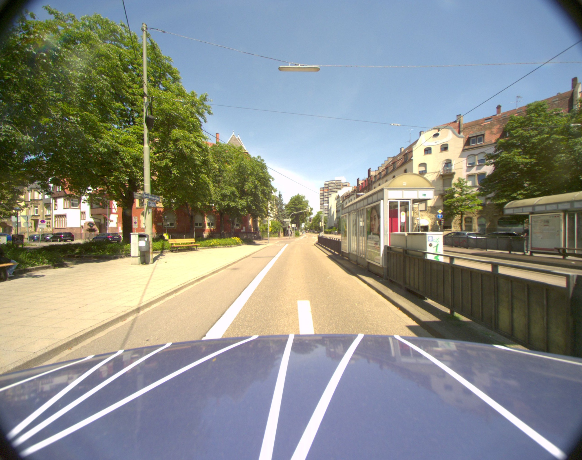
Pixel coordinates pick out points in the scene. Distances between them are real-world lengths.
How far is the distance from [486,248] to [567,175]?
10027 mm

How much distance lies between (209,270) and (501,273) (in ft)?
37.1

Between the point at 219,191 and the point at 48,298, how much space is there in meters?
15.9

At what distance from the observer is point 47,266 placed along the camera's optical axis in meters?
7.24

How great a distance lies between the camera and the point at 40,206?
45.2 m

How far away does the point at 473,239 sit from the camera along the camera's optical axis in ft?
46.0

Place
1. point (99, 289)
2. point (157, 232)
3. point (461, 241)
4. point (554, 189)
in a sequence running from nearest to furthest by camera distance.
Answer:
point (99, 289) < point (461, 241) < point (554, 189) < point (157, 232)

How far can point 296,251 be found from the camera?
17034mm

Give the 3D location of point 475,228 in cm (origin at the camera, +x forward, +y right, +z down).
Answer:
(3376, 3024, -67)

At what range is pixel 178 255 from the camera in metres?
12.7

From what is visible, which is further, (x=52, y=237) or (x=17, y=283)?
(x=52, y=237)

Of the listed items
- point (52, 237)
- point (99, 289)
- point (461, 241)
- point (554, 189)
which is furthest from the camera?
point (52, 237)

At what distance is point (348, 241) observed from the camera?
9462 millimetres

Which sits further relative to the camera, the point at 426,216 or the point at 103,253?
the point at 426,216

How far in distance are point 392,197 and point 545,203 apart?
902 cm

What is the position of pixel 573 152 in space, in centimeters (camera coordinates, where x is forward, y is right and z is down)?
(1557, 2145, -607)

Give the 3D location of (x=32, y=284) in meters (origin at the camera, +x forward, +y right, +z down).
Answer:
(5.71, -7.26, 1.46)

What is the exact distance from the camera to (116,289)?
218 inches

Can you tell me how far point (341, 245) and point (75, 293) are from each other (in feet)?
32.4

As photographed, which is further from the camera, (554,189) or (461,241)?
(554,189)

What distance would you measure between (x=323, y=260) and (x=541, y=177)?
22545mm

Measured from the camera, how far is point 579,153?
1454 cm

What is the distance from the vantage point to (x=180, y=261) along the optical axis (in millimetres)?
10584
